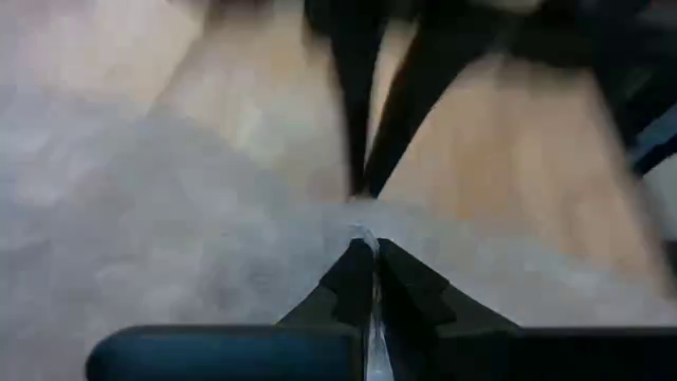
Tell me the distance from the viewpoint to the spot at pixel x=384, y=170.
15.0cm
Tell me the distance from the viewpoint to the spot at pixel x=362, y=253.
9.2cm
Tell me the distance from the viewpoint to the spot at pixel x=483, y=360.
4.2cm
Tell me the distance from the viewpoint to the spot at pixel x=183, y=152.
25.0cm
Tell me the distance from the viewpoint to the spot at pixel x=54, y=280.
19.3cm
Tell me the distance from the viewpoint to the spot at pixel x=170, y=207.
22.5cm
